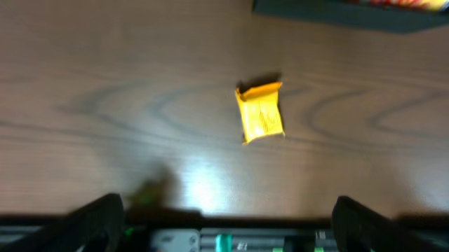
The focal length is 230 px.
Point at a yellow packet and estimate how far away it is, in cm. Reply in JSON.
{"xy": [257, 101], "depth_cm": 28.6}
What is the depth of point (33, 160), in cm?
31.4
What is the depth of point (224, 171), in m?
0.326
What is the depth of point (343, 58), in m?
0.297
